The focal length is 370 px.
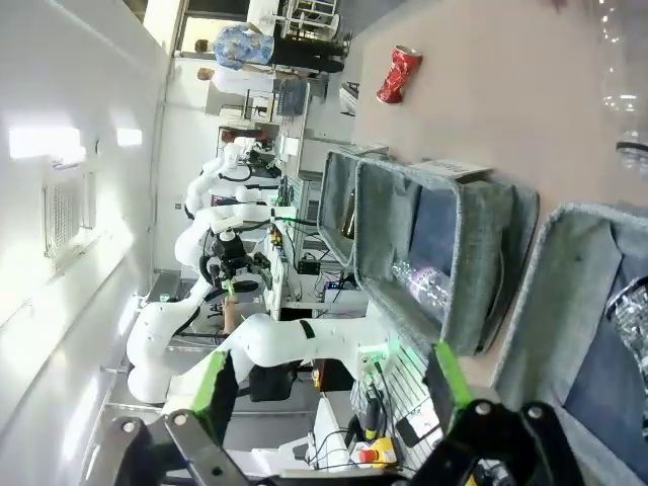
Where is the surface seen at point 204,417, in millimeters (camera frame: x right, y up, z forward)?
(-37, -51, 99)

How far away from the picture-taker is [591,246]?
264 millimetres

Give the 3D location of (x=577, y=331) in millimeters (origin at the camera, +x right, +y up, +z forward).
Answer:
(239, -78, 280)

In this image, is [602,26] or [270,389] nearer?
[602,26]

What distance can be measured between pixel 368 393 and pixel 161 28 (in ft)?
17.59

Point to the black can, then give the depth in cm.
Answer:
[635,317], 18.8 cm

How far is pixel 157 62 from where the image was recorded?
4.32 metres

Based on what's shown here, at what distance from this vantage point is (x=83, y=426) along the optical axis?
102.57 inches

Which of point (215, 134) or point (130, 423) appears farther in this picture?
point (215, 134)

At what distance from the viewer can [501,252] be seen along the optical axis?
35.7 cm

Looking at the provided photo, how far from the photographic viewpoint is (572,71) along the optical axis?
0.29 metres

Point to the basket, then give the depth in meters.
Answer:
(567, 265), 0.276 meters

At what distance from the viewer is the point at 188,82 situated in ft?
15.66

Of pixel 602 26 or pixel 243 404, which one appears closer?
pixel 602 26

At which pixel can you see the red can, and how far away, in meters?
(397, 74), 0.641 meters

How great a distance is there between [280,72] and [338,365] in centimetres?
358.9

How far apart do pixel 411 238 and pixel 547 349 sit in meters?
0.35

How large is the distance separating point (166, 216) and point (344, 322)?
4941 millimetres

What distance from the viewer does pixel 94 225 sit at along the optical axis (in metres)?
3.07

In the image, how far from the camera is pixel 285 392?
310.7 cm
